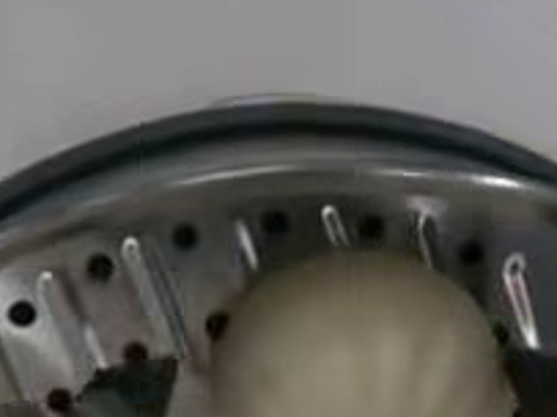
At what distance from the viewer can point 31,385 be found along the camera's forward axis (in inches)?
10.03

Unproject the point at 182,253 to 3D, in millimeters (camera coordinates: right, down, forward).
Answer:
(-26, 12, 250)

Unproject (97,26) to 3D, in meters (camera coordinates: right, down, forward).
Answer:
(-0.072, -0.073, 0.362)

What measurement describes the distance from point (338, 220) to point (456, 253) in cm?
3.6

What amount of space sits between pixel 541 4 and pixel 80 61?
0.190 meters

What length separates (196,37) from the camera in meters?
0.365

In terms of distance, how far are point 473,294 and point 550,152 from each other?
14.5 centimetres

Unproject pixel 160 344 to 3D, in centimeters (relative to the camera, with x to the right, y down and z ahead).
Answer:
(-3.3, 3.8, 25.8)

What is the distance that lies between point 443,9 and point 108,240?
0.613ft

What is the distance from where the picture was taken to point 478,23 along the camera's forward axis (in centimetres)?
36.9

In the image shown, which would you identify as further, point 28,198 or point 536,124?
point 536,124

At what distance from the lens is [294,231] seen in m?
0.254

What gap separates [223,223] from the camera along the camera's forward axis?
0.251m

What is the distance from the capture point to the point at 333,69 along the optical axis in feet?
1.217

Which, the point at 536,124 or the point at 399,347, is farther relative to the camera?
the point at 536,124

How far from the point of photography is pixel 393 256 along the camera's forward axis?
9.98 inches

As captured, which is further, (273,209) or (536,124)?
(536,124)

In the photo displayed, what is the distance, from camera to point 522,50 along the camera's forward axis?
1.223 feet

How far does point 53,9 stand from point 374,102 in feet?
0.441

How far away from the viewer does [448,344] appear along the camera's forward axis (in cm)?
24.2

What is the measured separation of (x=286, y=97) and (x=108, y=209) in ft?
0.476
